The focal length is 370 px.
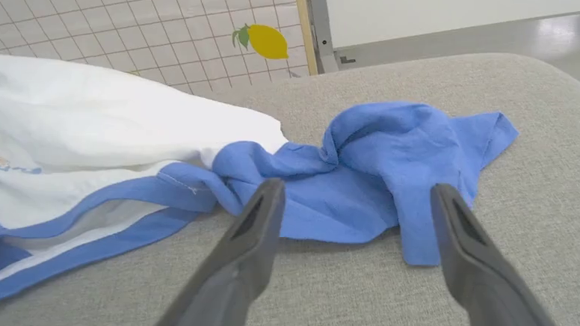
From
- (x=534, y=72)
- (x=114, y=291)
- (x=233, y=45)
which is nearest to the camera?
(x=114, y=291)

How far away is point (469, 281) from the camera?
0.075 metres

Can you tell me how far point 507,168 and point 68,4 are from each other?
34.92 inches

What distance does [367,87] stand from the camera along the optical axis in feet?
1.203

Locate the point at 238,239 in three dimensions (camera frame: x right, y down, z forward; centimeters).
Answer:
(-1.1, 1.7, 8.6)

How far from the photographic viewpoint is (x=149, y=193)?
24.8 centimetres

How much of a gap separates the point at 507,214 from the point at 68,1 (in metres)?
0.904

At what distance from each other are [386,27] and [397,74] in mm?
711

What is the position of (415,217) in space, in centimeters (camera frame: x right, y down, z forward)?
(7.1, 3.1, 20.0)

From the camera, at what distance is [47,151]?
0.981 ft

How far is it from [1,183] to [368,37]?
0.934 metres

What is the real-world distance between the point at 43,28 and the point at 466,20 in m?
1.041

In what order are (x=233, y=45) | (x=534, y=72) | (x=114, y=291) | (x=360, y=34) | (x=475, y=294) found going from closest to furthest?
(x=475, y=294), (x=114, y=291), (x=534, y=72), (x=233, y=45), (x=360, y=34)

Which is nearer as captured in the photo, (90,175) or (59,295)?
(59,295)

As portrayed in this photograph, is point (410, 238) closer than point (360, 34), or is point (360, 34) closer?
point (410, 238)

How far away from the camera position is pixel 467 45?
1074 millimetres

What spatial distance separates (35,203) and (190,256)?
128 millimetres

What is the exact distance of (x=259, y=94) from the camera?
1.300 feet

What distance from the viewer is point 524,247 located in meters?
0.202

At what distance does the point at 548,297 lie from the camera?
0.587 feet

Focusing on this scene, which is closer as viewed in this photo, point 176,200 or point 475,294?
point 475,294

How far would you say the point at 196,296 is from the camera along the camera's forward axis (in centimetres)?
7.1

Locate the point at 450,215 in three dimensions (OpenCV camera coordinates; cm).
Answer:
(4.0, 1.3, 8.8)
